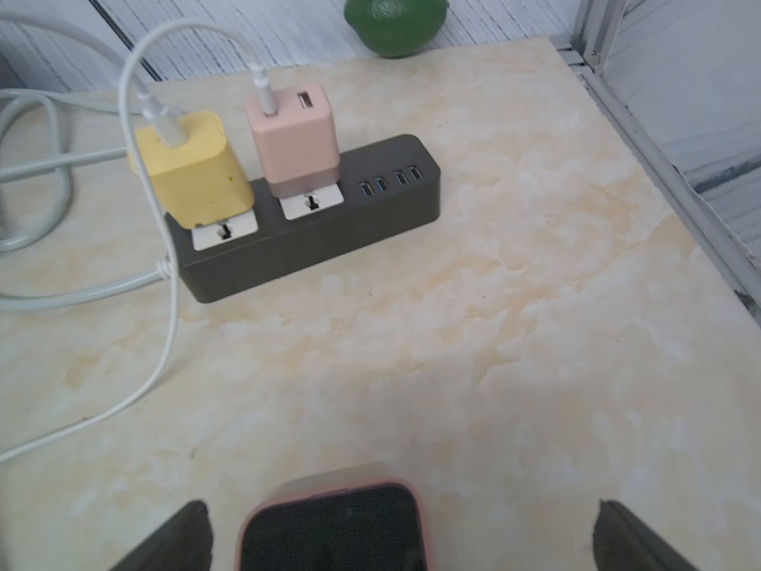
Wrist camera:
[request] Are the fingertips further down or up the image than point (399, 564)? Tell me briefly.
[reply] In the image, the fingertips appear further up.
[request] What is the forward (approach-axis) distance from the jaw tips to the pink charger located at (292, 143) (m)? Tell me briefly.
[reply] 0.132 meters from the fingertips.
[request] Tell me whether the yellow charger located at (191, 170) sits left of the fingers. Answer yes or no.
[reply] yes
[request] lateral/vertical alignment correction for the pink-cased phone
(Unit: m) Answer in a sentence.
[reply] Shift 0.028 meters to the left and 0.060 meters down.
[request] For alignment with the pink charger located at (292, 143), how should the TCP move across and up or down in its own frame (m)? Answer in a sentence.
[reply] Translate 0.056 meters to the left and 0.061 meters up.
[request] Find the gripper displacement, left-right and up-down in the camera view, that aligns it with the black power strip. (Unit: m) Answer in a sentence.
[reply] The offset is 0.038 meters to the left and 0.023 meters up.
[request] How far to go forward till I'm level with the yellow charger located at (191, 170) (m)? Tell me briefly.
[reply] Roughly 0.106 meters.
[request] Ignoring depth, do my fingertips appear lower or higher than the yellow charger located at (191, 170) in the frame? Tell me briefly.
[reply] In the frame, the fingertips appear lower than the yellow charger located at (191, 170).
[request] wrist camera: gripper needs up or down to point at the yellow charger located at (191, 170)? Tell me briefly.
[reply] Up in the wrist-cam view.
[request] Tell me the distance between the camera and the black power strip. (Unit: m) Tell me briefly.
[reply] 0.209 meters or so.
